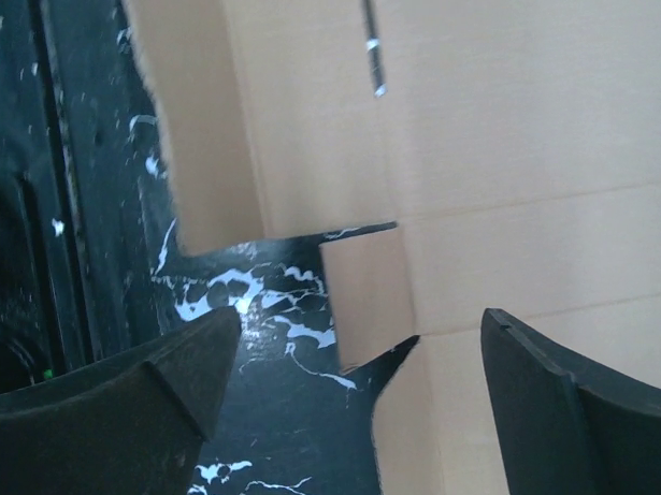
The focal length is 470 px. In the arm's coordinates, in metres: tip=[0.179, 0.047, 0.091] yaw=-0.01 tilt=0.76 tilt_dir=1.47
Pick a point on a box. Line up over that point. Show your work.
Box: pixel (586, 147)
Going straight down, the gripper lands at: (350, 293)
Offset right in the image: about 0.120 m
Offset up in the image: about 0.065 m
Image right, in the arm's axes = (cos(yaw), sin(yaw)) = (cos(-0.01), sin(-0.01)) = (1.000, -0.010)
Image up, in the arm's axes = (-sin(yaw), cos(yaw)) = (0.010, 1.000)
Move = offset right * image right + offset up * image up = 0.120 * (1.000, -0.010) + 0.065 * (0.010, 1.000) = (0.121, 0.064) m
New position = tip + move = (0.179, 0.047) + (0.121, 0.064) = (0.300, 0.111) m
Distance to move = sqrt(0.121^2 + 0.064^2) = 0.137 m
Already lined up (within 0.02 m)? 0.137 >= 0.02, so no
